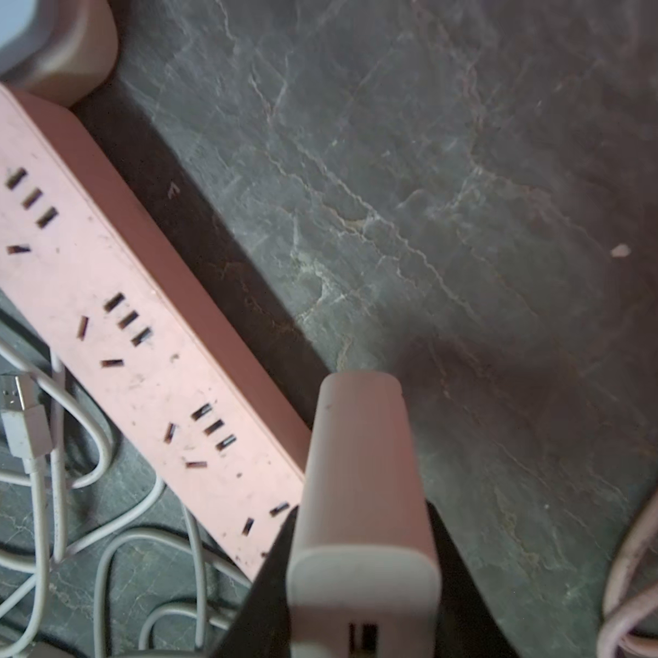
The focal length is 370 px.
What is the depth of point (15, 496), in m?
0.157
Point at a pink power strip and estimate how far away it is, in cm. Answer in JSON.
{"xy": [15, 174], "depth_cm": 11.2}
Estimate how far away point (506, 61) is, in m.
0.140
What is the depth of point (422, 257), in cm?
15.0
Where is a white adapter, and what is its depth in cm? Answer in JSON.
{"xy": [363, 585], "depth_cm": 6.2}
